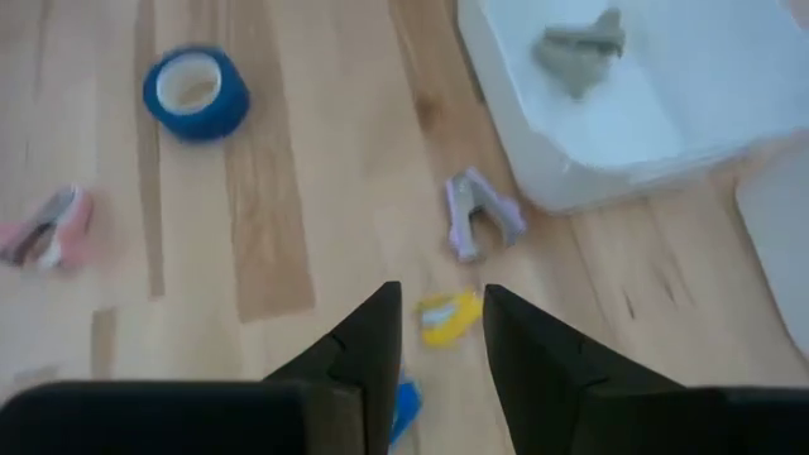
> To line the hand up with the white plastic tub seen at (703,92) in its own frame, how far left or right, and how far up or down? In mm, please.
In gripper coordinates, pointing the fingers straight at the white plastic tub seen at (703,92) calls for a shift of 176 mm to the right and 47 mm up.
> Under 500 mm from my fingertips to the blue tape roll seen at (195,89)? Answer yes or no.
yes
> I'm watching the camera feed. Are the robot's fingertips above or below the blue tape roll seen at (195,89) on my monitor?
The robot's fingertips appear below the blue tape roll seen at (195,89) in the photo.
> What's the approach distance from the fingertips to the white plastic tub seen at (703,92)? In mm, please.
The white plastic tub seen at (703,92) is 177 mm ahead.
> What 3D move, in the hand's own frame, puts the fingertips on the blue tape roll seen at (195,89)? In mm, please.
The TCP reaches the blue tape roll seen at (195,89) after a tool-frame translation of 148 mm to the left, 49 mm up and 187 mm forward.
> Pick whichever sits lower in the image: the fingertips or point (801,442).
Point (801,442) is lower in the image.
